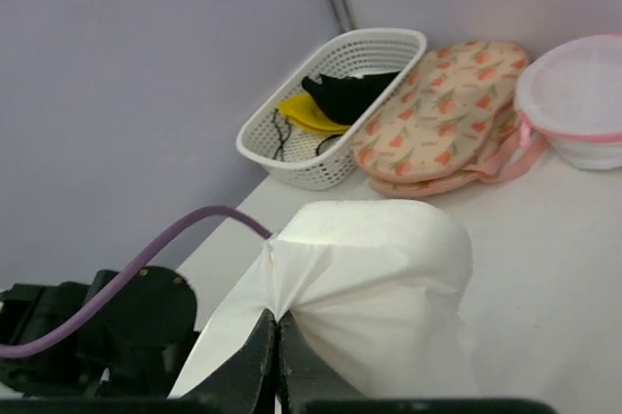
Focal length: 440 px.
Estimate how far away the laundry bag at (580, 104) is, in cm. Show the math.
True span ≈ 16.8 cm
Edge pixels: (580, 39), (580, 167)
Apparent span = 167 - 39 = 128 px
Distance from the camera = focal length × true span / apparent span = 440 × 16.8 / 128 = 57.8 cm
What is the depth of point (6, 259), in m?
0.679
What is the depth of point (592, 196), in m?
0.540
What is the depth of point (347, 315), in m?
0.145
